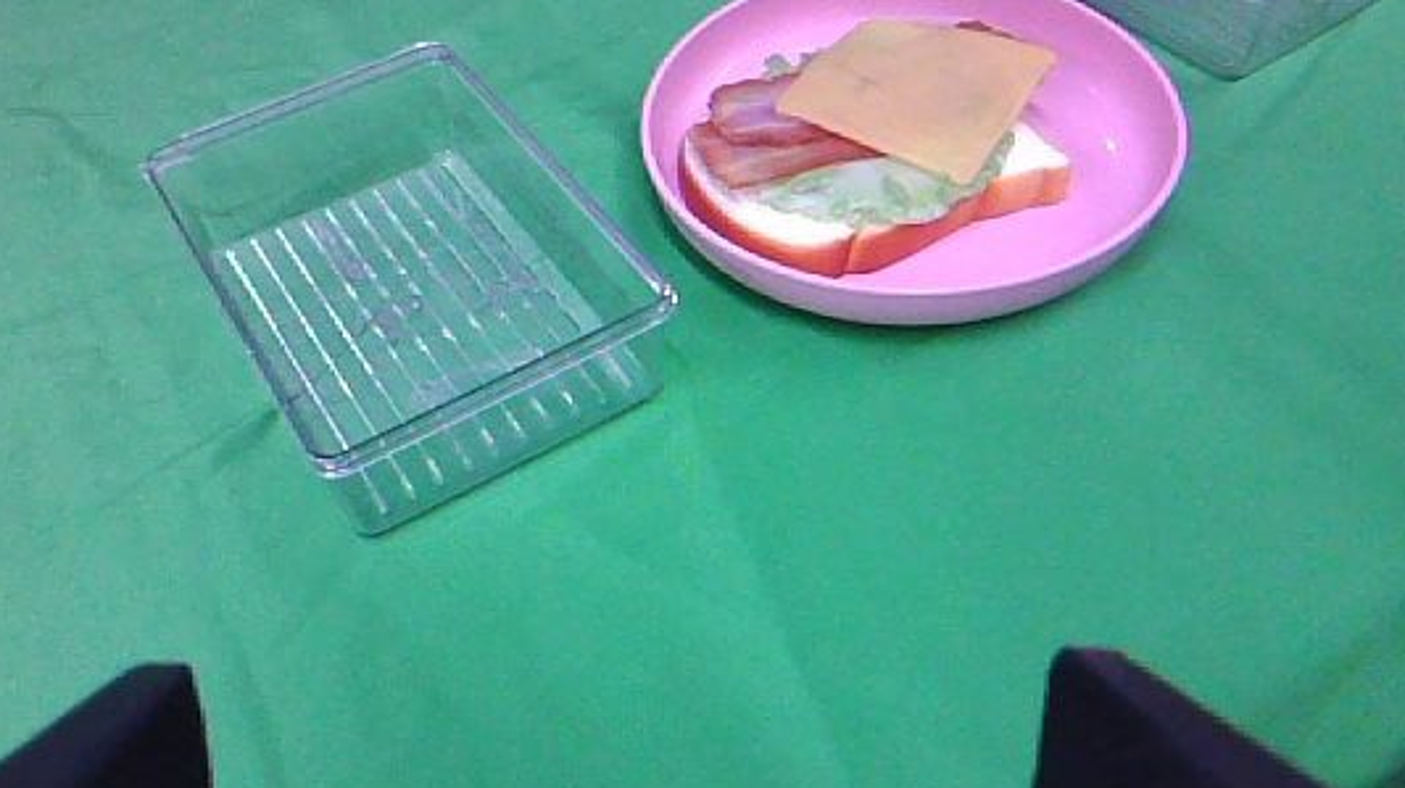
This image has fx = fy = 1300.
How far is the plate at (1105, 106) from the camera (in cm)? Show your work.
Actual size: about 20.7 cm
Edges: (644, 142), (1187, 142)
Size in the image = 1187 - 644 = 543 px
Depth = focal length * actual size / size in the image = 1300 * 20.7 / 543 = 49.6 cm
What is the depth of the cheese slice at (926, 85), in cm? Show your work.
Actual size: about 8.4 cm
Edges: (829, 49), (1016, 120)
Size in the image = sqrt((1016 - 829)^2 + (120 - 49)^2) = 200 px
Depth = focal length * actual size / size in the image = 1300 * 8.4 / 200 = 54.6 cm
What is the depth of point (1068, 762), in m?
0.113
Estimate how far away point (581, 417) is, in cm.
45.3
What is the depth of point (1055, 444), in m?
0.442
